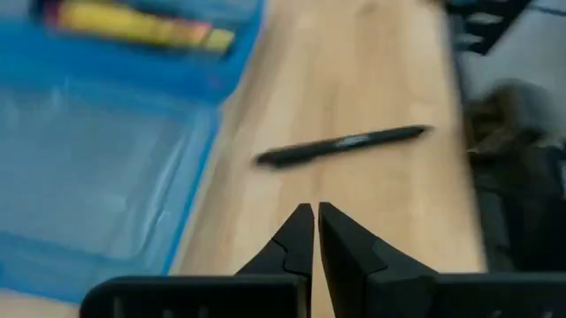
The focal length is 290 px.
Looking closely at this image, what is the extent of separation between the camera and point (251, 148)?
0.216 metres

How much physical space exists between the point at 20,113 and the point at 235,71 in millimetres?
156

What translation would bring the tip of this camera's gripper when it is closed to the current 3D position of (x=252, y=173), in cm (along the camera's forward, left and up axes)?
(9.8, 3.4, 1.1)

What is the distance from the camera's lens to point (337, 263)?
79mm

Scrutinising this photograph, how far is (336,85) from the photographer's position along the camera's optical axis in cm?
25.0

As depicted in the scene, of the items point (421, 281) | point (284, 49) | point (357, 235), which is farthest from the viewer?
point (284, 49)

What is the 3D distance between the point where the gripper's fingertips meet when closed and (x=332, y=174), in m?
0.107

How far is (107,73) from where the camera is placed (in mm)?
221

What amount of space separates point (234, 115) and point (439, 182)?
0.166 m

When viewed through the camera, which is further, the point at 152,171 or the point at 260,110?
the point at 260,110

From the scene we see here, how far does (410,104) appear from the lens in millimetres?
249

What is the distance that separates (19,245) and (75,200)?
36 millimetres

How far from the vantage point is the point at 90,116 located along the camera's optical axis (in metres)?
0.207

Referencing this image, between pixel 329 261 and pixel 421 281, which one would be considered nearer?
pixel 421 281

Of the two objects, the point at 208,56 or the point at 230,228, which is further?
the point at 208,56

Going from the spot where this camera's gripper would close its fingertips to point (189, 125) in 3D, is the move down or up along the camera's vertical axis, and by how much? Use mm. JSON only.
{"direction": "up", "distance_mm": 46}

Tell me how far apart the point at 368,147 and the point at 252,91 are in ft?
0.345

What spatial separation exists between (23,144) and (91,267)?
105 mm

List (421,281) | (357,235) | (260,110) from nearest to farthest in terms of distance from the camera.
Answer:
1. (421,281)
2. (357,235)
3. (260,110)

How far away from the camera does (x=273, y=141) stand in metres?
0.220

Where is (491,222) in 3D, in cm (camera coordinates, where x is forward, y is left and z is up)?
(19.7, -14.3, -4.2)

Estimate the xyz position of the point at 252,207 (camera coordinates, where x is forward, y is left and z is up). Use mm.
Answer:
(196, 22, -31)

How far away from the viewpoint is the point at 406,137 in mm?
230

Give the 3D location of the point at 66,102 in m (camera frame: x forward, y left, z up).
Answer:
(0.210, 0.162, 0.045)

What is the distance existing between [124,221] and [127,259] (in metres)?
0.026

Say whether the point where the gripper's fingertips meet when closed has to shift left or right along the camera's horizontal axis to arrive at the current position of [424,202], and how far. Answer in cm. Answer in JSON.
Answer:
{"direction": "right", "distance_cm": 9.1}

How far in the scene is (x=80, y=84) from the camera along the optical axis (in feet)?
0.717
